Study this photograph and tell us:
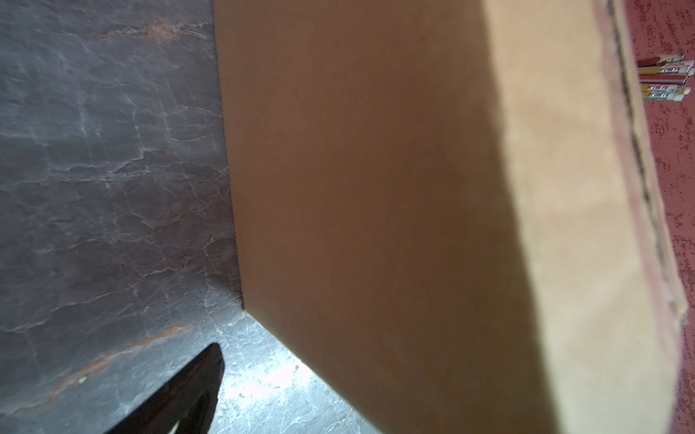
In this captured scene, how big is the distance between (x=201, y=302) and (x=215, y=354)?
0.07 metres

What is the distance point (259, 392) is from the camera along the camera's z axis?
6.27 inches

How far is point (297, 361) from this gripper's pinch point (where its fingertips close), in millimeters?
99

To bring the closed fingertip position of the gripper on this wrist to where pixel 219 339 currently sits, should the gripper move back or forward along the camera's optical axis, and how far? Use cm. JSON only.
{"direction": "forward", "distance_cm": 5.6}

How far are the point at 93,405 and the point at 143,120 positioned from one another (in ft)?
0.46

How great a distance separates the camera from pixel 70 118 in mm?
125

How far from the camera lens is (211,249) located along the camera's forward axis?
0.502ft

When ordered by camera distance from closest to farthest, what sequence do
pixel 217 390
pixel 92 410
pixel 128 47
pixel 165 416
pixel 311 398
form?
1. pixel 165 416
2. pixel 217 390
3. pixel 92 410
4. pixel 128 47
5. pixel 311 398

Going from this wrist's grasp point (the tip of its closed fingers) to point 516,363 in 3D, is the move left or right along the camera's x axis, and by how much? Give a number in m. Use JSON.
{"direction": "right", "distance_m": 0.030}

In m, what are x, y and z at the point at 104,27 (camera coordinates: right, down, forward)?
(-0.134, -0.098, 0.136)

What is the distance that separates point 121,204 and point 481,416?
17.5 centimetres

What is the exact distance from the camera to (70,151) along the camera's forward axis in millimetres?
124

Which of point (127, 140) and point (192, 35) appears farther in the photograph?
point (192, 35)

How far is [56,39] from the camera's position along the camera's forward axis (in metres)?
0.12

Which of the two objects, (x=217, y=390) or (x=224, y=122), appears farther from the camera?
(x=224, y=122)

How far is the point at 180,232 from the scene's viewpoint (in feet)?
0.48

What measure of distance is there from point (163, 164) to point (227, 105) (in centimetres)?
5.1

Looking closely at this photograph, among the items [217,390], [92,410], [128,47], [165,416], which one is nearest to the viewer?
[165,416]

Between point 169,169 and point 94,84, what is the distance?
2.06 inches

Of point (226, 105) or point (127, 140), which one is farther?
point (226, 105)

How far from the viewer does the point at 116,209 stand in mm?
131

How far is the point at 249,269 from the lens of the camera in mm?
147

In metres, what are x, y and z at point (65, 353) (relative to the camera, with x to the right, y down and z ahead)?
(-0.132, 0.061, 0.115)

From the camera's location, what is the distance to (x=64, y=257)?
118 millimetres

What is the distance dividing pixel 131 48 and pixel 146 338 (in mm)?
154

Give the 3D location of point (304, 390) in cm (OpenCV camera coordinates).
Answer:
(-2.9, 11.8, 17.6)

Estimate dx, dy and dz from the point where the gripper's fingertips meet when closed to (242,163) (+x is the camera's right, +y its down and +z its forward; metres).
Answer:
(-0.059, -0.079, 0.050)
